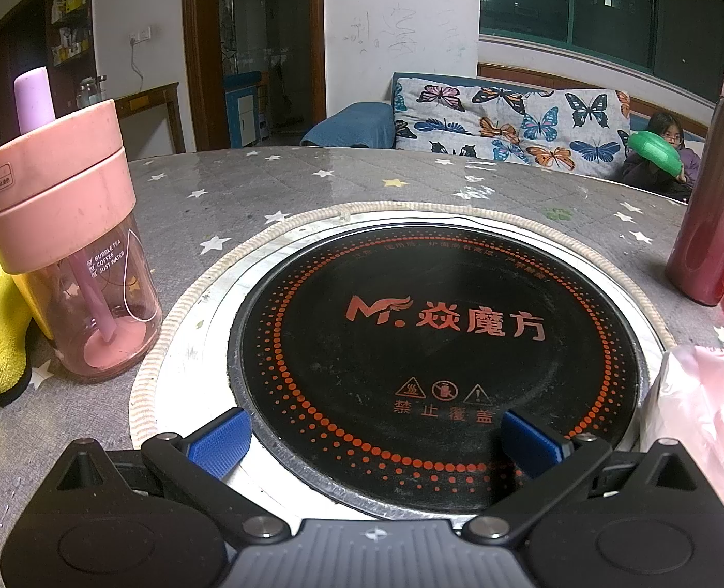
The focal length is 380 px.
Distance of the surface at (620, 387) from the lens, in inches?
6.4in
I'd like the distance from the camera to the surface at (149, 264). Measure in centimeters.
26.5cm
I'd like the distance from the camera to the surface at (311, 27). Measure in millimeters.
1670mm
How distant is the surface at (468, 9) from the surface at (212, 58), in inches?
60.6in
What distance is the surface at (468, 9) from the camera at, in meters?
1.488m
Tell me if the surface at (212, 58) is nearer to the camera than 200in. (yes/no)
yes
